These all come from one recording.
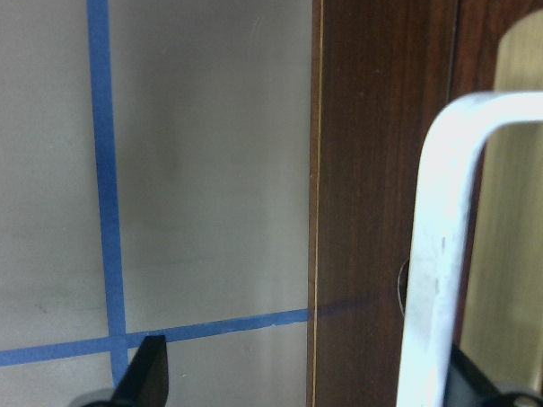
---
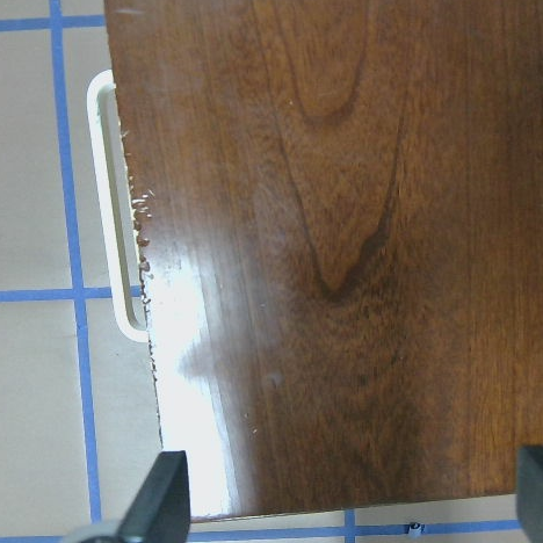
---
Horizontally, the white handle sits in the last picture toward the left.
